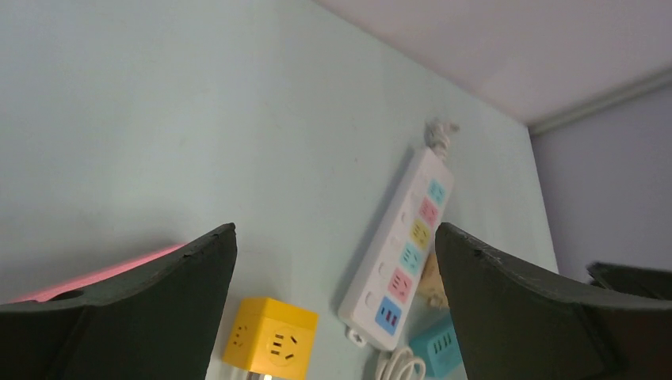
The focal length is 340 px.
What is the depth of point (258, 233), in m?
0.37
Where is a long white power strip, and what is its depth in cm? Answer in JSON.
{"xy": [374, 308], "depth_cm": 39.2}
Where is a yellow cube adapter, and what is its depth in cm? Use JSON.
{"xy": [269, 344], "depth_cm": 28.3}
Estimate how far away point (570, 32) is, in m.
0.59
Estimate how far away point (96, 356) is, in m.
0.06
